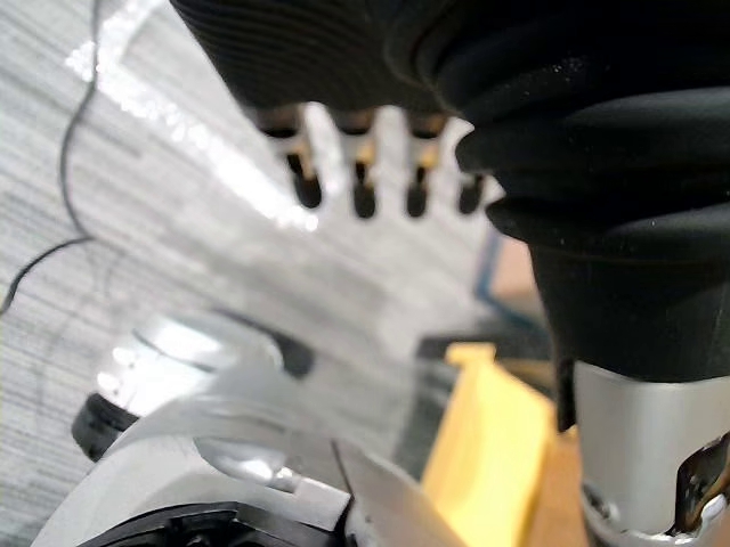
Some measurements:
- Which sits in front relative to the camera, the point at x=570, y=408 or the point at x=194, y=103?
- the point at x=570, y=408
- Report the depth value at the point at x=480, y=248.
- 753 millimeters
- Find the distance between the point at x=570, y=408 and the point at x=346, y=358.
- 555 millimeters
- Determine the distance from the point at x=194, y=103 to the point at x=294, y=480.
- 641 millimeters
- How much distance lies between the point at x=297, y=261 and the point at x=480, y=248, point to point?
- 397 millimeters
